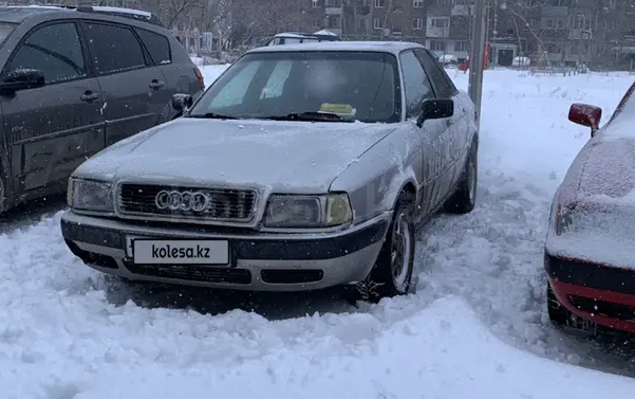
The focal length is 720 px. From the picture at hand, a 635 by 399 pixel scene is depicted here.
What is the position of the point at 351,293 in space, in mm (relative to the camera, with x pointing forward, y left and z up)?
(3976, -187, -520)

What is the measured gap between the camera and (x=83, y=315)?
343 cm

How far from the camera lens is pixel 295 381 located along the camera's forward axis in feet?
9.16

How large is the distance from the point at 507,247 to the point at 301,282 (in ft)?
7.01

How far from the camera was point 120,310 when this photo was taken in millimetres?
3579

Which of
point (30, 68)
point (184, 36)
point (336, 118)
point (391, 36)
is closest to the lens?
point (336, 118)

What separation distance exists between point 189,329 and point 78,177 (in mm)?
1100

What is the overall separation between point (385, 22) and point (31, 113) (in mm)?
58575

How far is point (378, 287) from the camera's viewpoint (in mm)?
3901

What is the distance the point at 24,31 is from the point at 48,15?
35 cm

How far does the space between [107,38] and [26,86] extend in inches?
51.6

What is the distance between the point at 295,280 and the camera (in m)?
3.52

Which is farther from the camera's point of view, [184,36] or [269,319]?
[184,36]

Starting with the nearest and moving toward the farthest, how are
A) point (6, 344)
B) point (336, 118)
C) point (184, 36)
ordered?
point (6, 344) < point (336, 118) < point (184, 36)

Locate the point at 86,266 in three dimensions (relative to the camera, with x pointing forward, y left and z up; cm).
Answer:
(440, 143, -41)

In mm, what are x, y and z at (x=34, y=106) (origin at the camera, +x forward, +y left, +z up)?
(5248, 2088, 686)

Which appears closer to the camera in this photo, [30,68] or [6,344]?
[6,344]

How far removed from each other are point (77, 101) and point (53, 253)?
1567 millimetres

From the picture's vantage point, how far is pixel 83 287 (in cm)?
407

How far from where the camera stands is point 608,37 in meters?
54.8

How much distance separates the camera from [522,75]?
91.9 feet

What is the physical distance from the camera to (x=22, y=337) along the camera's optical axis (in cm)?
313

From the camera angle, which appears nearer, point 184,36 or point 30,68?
point 30,68
